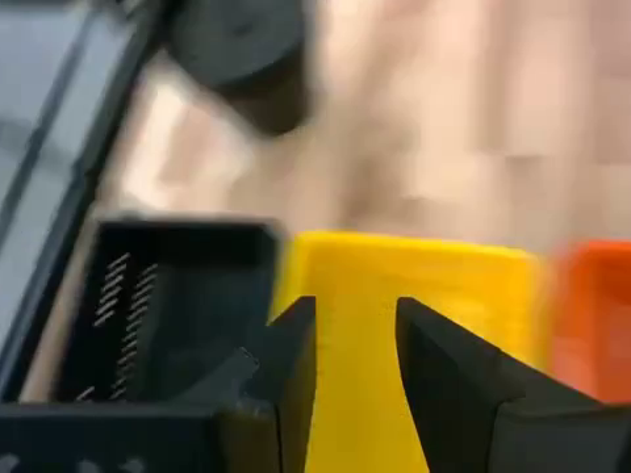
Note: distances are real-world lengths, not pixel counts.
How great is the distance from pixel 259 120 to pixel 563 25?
248mm

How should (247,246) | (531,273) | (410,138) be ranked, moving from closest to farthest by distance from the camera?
(531,273) < (247,246) < (410,138)

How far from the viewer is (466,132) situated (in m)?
0.320

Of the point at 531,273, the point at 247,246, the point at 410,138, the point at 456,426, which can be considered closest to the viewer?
the point at 456,426

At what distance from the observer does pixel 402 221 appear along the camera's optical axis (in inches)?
12.19

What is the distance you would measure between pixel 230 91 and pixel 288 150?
0.080 m

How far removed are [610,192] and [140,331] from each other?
32.4 centimetres

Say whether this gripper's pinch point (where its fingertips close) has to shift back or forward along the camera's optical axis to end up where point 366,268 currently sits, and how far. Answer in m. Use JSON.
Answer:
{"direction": "forward", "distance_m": 0.111}

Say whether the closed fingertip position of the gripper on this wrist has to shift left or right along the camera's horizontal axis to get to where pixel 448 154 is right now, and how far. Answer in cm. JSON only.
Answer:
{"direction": "right", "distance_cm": 8.9}

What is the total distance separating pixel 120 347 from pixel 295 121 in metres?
0.210

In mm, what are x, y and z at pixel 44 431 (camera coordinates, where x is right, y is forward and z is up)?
(-23, 35, -16)

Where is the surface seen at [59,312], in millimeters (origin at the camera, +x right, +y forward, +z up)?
(-208, 345, -62)

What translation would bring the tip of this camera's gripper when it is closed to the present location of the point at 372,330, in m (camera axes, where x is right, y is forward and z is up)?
(0.022, 0.133, -0.034)

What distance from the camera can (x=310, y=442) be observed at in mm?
227

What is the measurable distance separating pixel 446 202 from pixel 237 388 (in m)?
0.272

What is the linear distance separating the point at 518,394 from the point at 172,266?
0.819ft

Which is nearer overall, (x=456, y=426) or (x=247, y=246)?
(x=456, y=426)

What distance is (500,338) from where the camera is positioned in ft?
0.672

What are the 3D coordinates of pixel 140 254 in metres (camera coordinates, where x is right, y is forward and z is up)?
(-0.108, 0.261, -0.011)

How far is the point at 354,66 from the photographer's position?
1.174ft

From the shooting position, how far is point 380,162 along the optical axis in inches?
12.88

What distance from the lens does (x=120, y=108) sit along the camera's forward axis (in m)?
0.382

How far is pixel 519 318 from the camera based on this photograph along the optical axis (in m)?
0.185

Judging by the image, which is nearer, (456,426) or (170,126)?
(456,426)

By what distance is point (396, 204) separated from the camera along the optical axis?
31.4 centimetres

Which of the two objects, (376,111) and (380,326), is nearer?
(380,326)

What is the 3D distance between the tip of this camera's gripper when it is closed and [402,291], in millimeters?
139
